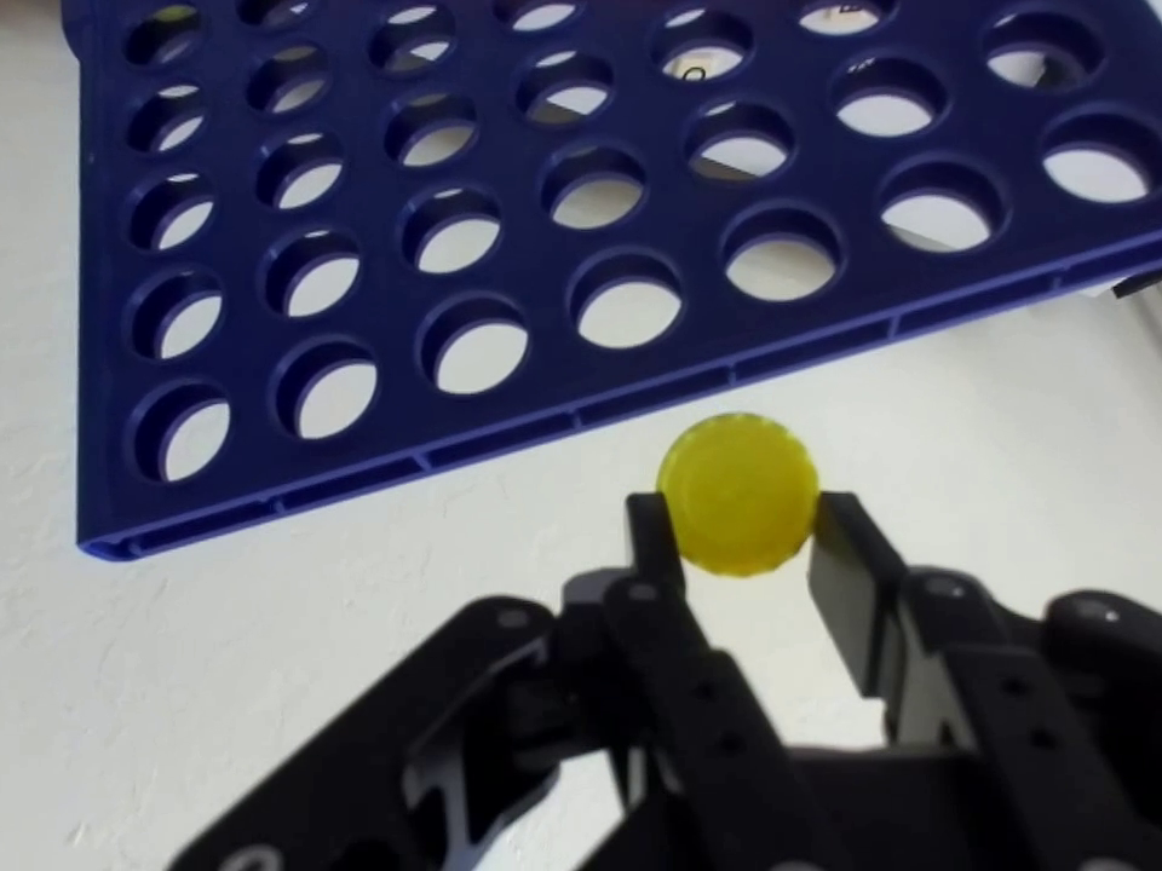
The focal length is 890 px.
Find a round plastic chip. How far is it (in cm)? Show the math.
Location: (740, 476)
Endpoints: (714, 418), (769, 570)
Size in pixels = √((769 − 714)² + (570 − 418)²) = 162 px
Physical size ≈ 3.0 cm
Depth = focal length × physical size ÷ size in pixels = 890 × 3.0 ÷ 162 = 16.5 cm
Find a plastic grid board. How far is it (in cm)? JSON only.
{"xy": [1138, 110], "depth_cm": 18.3}
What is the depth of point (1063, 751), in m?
0.09
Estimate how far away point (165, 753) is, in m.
0.27
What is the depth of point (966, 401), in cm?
74.6
